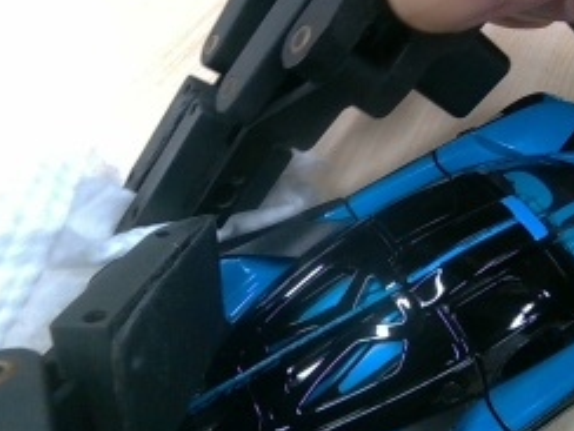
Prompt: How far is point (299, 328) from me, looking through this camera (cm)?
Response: 9.6 cm

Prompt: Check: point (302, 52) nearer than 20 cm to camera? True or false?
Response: True

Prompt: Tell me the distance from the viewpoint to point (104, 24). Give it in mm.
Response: 208 mm

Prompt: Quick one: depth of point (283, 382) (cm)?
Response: 9.1 cm

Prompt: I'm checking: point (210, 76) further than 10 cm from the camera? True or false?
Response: True

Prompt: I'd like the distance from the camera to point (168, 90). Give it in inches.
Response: 7.2 in

